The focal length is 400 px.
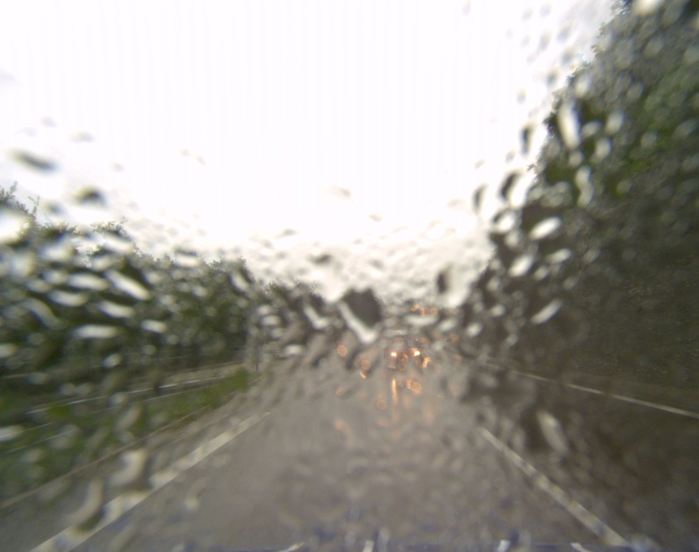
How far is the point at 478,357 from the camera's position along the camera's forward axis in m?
27.1

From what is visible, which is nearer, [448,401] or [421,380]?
[448,401]

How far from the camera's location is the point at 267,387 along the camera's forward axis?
1424 centimetres

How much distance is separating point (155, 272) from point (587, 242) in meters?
43.0

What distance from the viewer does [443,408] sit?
340 inches

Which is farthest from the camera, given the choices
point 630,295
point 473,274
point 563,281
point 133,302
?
point 473,274

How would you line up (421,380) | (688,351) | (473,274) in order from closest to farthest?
(688,351), (421,380), (473,274)

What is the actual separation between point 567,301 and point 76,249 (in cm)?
2658

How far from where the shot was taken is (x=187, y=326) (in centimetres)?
2973

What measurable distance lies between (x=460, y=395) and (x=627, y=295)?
21.1 feet

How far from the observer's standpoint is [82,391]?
1479 centimetres

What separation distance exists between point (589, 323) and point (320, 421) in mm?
11221

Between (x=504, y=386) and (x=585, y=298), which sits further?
(x=585, y=298)

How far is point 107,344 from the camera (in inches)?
906

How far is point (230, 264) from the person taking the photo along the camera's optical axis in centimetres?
6170

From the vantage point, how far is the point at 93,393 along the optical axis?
1481 centimetres

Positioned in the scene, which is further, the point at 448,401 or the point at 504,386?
the point at 504,386

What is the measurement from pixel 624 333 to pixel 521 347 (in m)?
8.73

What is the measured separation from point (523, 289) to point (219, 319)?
29.5 m

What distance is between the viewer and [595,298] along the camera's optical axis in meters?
14.2

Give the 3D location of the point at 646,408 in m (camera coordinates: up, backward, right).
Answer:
(-2.84, -7.97, 6.41)

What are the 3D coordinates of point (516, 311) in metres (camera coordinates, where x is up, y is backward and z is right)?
(-2.17, -23.13, 9.88)

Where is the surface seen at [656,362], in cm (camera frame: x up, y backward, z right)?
(-225, -982, 801)
